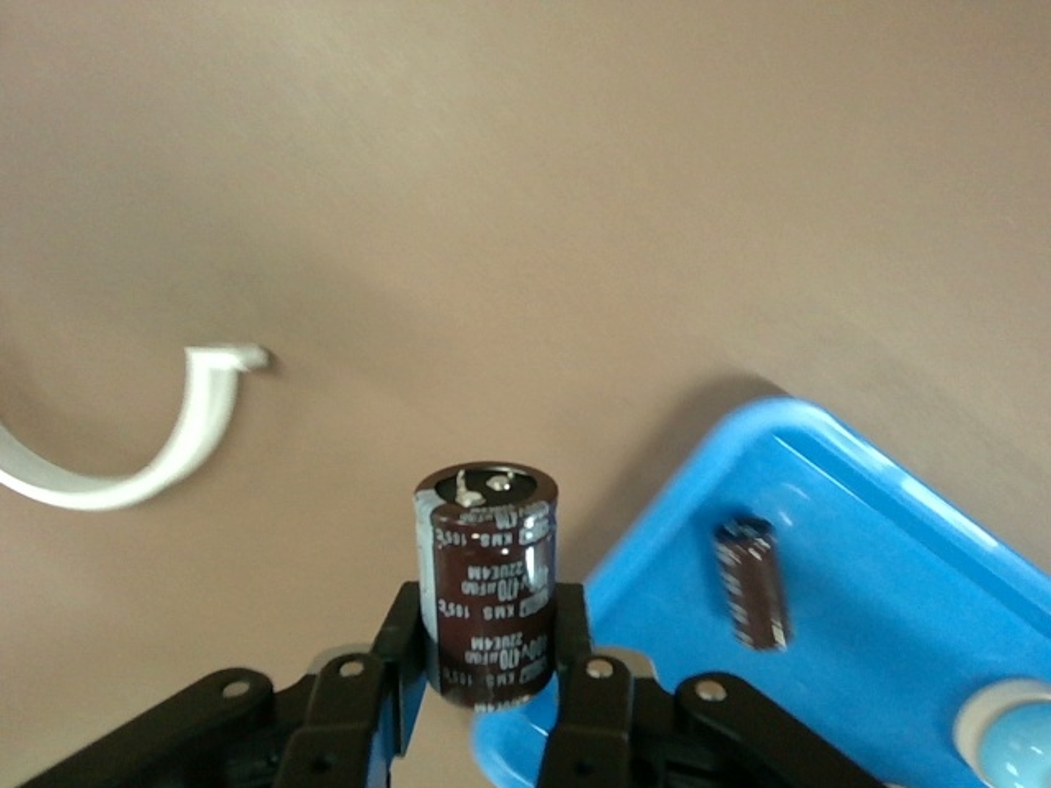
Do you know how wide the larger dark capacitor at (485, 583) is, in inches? 1.1in wide.
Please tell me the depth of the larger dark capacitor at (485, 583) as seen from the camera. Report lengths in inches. I'd say 5.1in.
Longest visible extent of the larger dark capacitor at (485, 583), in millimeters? 53mm end to end.
